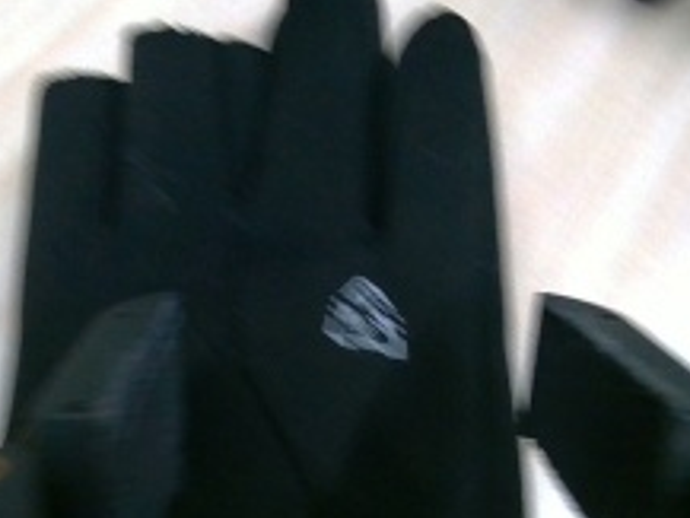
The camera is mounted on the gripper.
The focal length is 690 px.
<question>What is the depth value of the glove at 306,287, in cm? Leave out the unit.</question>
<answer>15.0</answer>
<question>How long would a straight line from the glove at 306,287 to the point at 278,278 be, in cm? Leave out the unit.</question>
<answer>0.7</answer>
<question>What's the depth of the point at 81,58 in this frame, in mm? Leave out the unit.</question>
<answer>181</answer>
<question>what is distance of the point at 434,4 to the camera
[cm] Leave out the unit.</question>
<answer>20.7</answer>
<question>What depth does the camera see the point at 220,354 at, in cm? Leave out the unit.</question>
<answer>13.8</answer>
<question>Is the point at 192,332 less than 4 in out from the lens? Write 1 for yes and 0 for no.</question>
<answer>0</answer>
